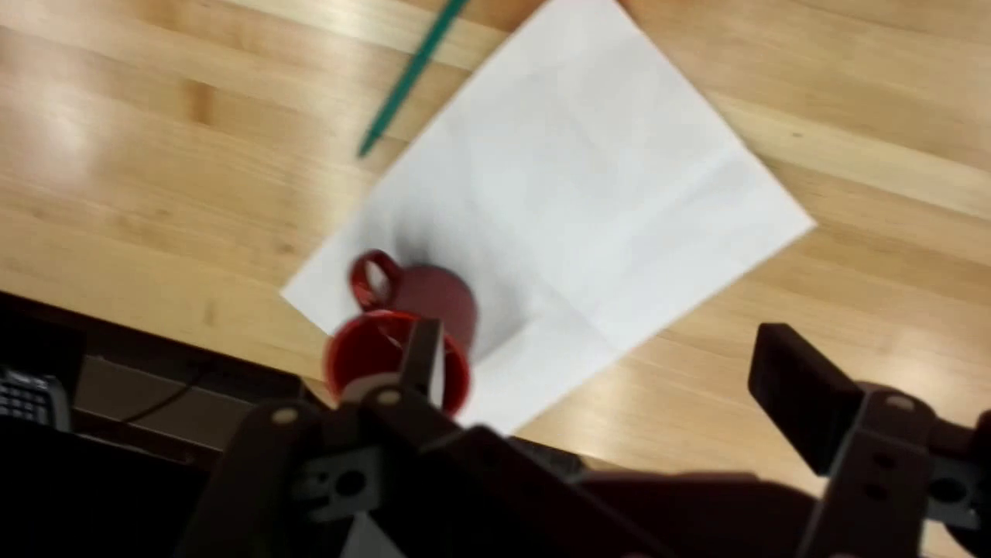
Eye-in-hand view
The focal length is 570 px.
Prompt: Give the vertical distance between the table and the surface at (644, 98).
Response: 0.0 inches

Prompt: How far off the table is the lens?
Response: 14.3 inches

